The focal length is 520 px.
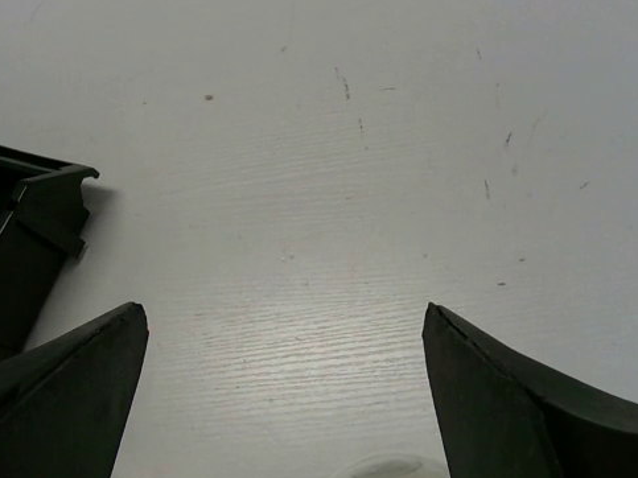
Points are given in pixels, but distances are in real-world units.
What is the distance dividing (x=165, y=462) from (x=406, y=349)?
168 millimetres

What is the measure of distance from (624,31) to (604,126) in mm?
88

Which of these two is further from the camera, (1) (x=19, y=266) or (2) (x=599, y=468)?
(1) (x=19, y=266)

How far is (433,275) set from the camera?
1.128ft

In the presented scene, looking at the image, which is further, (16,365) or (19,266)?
(19,266)

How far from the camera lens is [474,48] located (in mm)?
411

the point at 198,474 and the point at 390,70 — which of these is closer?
the point at 198,474

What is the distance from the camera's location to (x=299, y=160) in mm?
391

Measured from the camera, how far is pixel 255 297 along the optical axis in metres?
0.352

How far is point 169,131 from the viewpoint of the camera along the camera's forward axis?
0.416m

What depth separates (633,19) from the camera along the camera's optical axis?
40.3 cm

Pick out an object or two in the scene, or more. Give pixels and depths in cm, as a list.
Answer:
- table [411,134]: 38.8 cm

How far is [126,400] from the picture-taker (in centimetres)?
13.0

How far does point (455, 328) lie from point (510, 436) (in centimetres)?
3.8

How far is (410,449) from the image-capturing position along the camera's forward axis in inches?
11.94

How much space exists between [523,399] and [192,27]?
1.484ft

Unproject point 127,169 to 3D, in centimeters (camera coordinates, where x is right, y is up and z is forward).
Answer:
(-15.2, 5.5, 40.6)

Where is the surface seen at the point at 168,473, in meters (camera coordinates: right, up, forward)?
(-0.094, -0.147, 0.314)
